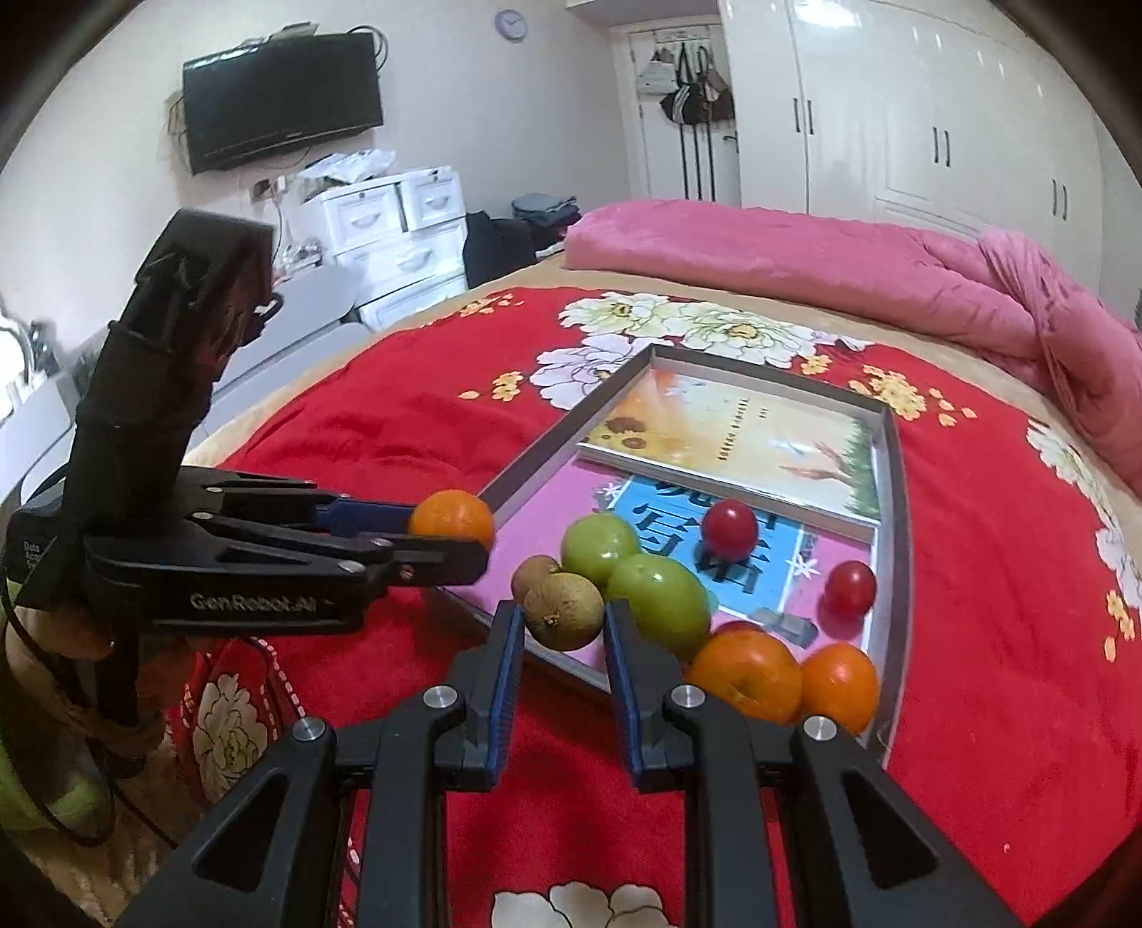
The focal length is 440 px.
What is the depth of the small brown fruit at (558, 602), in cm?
12.2
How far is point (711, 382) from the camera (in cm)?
35.6
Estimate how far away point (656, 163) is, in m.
2.53
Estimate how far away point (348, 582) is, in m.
0.10
